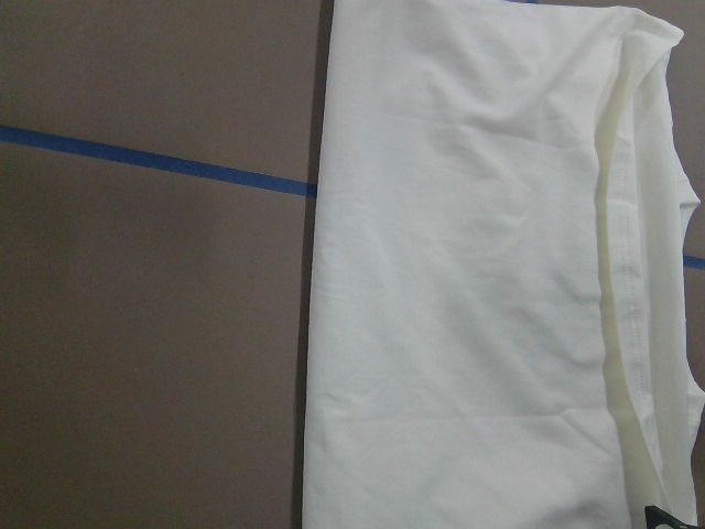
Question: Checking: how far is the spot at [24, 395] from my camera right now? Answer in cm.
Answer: 30.6 cm

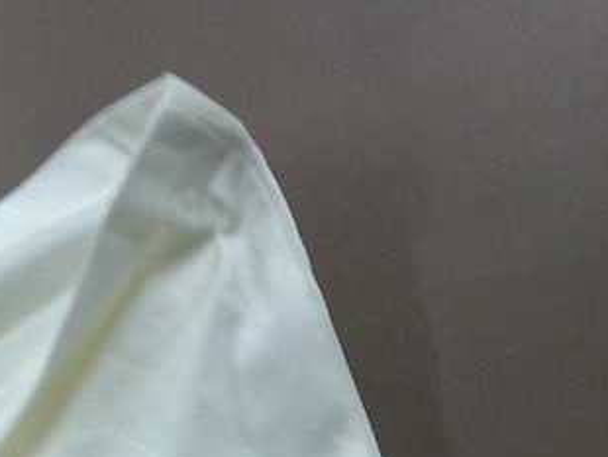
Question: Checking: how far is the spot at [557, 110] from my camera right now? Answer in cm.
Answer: 21.5 cm

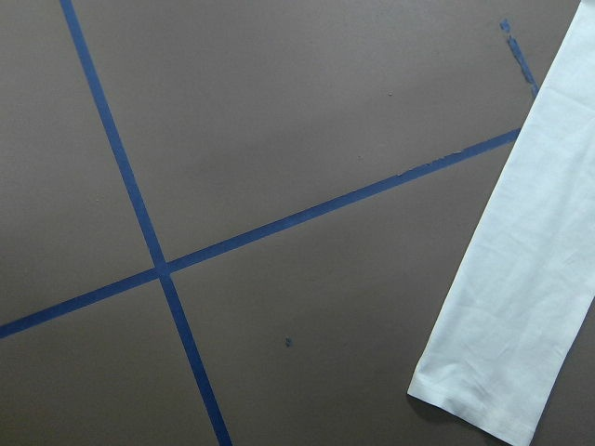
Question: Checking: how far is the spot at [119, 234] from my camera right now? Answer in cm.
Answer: 37.9 cm

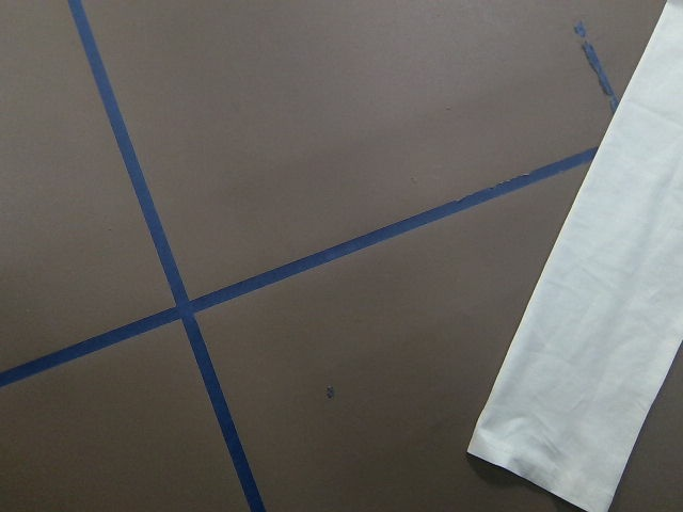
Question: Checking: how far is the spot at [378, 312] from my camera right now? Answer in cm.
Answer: 39.0 cm

